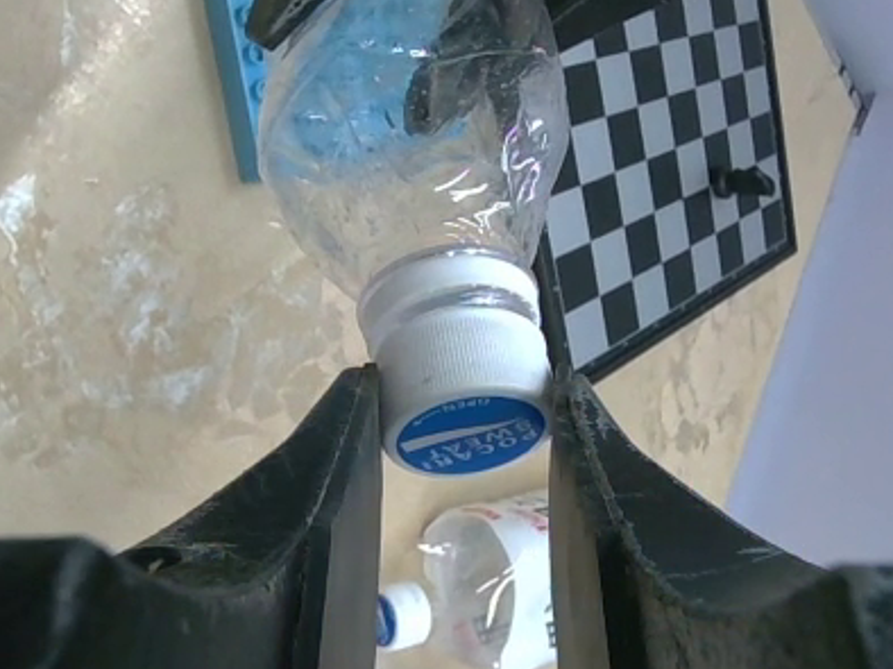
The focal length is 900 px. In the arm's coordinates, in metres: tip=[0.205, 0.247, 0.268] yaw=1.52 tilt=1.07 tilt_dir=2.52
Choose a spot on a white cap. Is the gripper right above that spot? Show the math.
White cap: at (461, 357)
Spot straight below the gripper: (467, 393)
Gap right in the image ≈ -0.006 m
Gap up in the image ≈ 0.007 m
Image right, in the arm's axes = (cos(yaw), sin(yaw)) = (cos(1.52), sin(1.52)) = (0.051, 0.999)
Image up, in the arm's axes = (-sin(yaw), cos(yaw)) = (-0.999, 0.051)
Move = gap right × image right + gap up × image up = -0.006 × (0.051, 0.999) + 0.007 × (-0.999, 0.051) = (-0.007, -0.006) m
Target = tip + move = (0.205, 0.247) + (-0.007, -0.006) = (0.198, 0.241) m
Length of the move = √((-0.007)² + (-0.006)²) = 0.009 m
Lined up (within 0.02 m)? 0.009 < 0.02, so yes
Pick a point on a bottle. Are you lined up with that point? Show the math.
Bottle: at (415, 112)
Spot straight below the gripper: (467, 393)
Gap right in the image ≈ 0.006 m, ignoring height (the point only appears left of the landing spot because of the viewpoint)
Gap up in the image ≈ 0.048 m
Image right, in the arm's axes = (cos(yaw), sin(yaw)) = (cos(1.52), sin(1.52)) = (0.051, 0.999)
Image up, in the arm's axes = (-sin(yaw), cos(yaw)) = (-0.999, 0.051)
Move = gap right × image right + gap up × image up = 0.006 × (0.051, 0.999) + 0.048 × (-0.999, 0.051) = (-0.048, 0.008) m
Target = tip + move = (0.205, 0.247) + (-0.048, 0.008) = (0.157, 0.255) m
Length of the move = √((-0.048)² + 0.008²) = 0.049 m
Lined up (within 0.02 m)? 0.049 ≥ 0.02, so no
